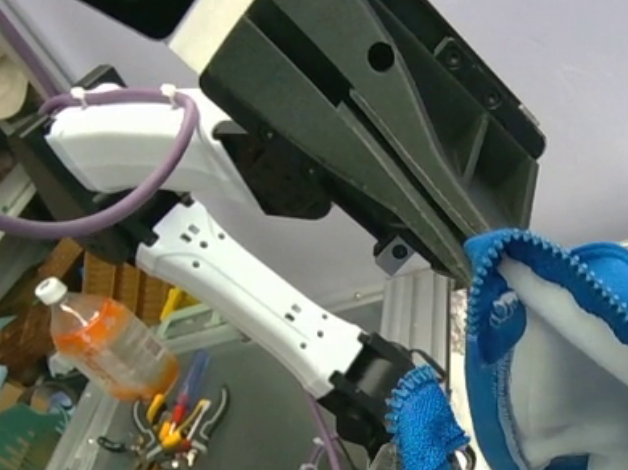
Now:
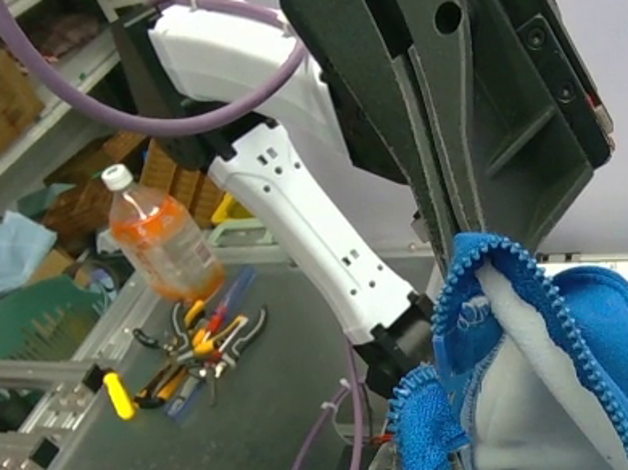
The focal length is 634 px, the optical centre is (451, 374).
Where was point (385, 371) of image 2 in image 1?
[353, 416]
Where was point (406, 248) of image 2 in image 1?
[352, 298]
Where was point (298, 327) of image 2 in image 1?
[262, 398]
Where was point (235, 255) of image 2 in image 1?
[186, 342]
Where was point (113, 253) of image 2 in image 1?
[68, 374]
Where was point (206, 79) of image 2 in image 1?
[111, 169]
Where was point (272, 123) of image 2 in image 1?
[188, 200]
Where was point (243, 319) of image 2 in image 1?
[206, 403]
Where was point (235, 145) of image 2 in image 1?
[156, 229]
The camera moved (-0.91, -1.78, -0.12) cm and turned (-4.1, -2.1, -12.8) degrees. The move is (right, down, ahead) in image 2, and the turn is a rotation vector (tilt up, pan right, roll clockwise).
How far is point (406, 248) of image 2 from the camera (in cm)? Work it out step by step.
In image 1: (352, 298)
Lens distortion: small
With the camera's turn undone = (352, 298) rotated by (4.1, 2.1, 12.8) degrees = (399, 235)
Disparity in y = 235 - 248 = -13 px
Pixels from centre = 235 - 374 = -139 px
Depth = (focal length · move down - pixels from centre · move ahead) / disparity = (634 · (-1.78) - (-139) · (-0.12)) / (-13) = (-1128.52 - 16.68) / (-13) = -1145.2 / (-13) = 88.1 cm
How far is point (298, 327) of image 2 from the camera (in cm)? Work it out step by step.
In image 1: (262, 398)
Lens distortion: small
With the camera's turn undone = (262, 398) rotated by (4.1, 2.1, 12.8) degrees = (291, 313)
Disparity in y = 313 - 327 = -14 px
Pixels from centre = 313 - 374 = -61 px
Depth = (focal length · move down - pixels from centre · move ahead) / disparity = (634 · (-1.78) - (-61) · (-0.12)) / (-14) = (-1128.52 - 7.32) / (-14) = -1135.84 / (-14) = 81.1 cm
